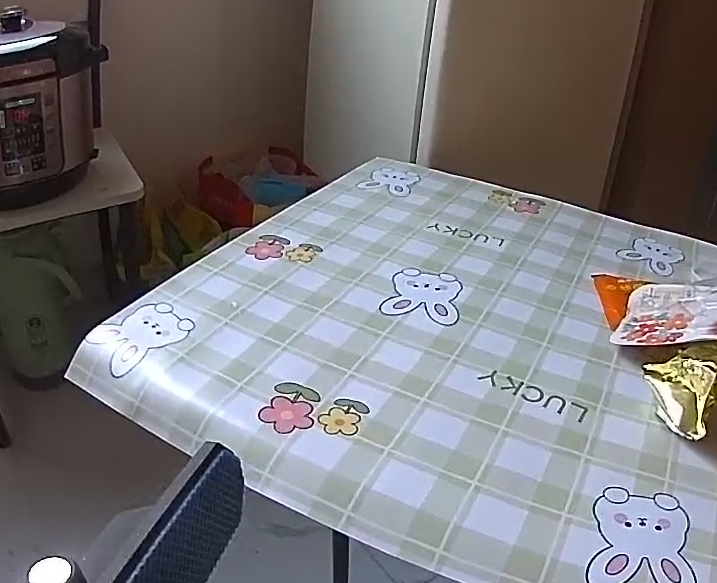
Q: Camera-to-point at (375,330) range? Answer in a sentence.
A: It's about 21.8 inches away.
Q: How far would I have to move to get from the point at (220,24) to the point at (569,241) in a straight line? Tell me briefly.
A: About 37.2 inches.
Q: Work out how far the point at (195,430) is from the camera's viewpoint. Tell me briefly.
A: Roughly 17.7 inches from the viewpoint.
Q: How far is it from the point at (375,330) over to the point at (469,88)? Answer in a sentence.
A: It's about 20.1 inches.
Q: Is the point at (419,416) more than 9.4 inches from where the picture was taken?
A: yes
